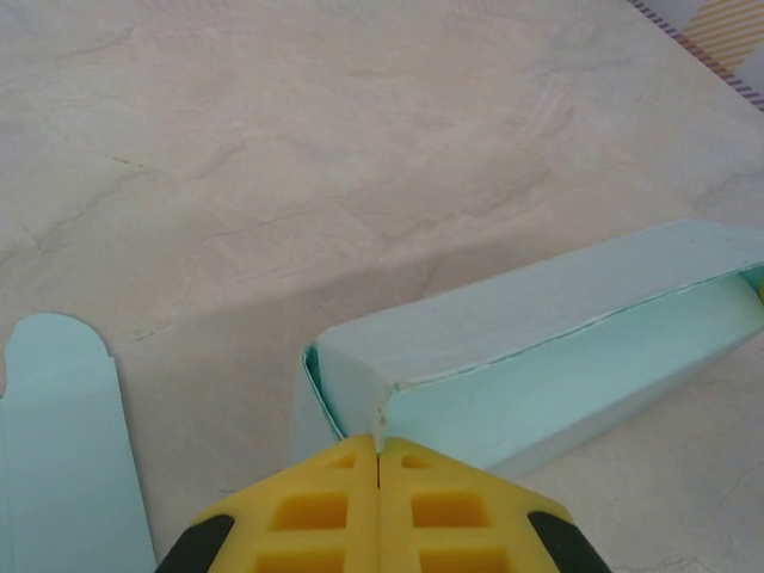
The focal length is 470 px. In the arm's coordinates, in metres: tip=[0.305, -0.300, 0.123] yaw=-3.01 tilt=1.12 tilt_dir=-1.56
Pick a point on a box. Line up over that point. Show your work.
Box: pixel (537, 322)
Spot straight below the gripper: (311, 549)
Gap right in the image ≈ 0.039 m
Gap up in the image ≈ 0.033 m
Image right, in the arm's axes = (cos(yaw), sin(yaw)) = (cos(-3.01), sin(-3.01)) = (-0.991, -0.131)
Image up, in the arm's axes = (-sin(yaw), cos(yaw)) = (0.131, -0.991)
Move = gap right × image right + gap up × image up = 0.039 × (-0.991, -0.131) + 0.033 × (0.131, -0.991) = (-0.034, -0.038) m
Target = tip + move = (0.305, -0.300) + (-0.034, -0.038) = (0.271, -0.338) m
Distance to move = √((-0.034)² + (-0.038)²) = 0.051 m
Already lined up (within 0.02 m)? 0.051 ≥ 0.02, so no
